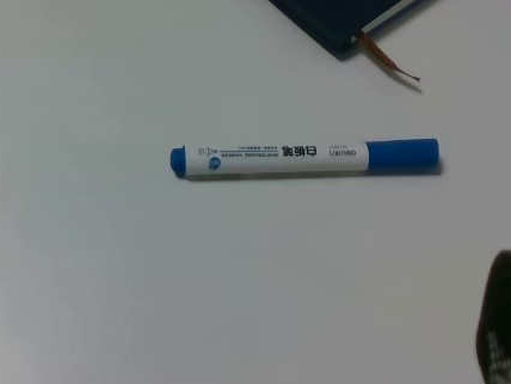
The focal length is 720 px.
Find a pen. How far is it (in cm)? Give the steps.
Location: (398, 154)
Endpoints: (171, 162), (438, 155)
Apparent span = √((438 - 171)² + (162 - 155)²) = 267 px
Actual span ≈ 14.2 cm
Depth = focal length · actual span / apparent span = 720 · 14.2 / 267 = 38.3 cm
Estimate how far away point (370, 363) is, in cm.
33.7
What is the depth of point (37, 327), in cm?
34.6
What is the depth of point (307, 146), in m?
0.385
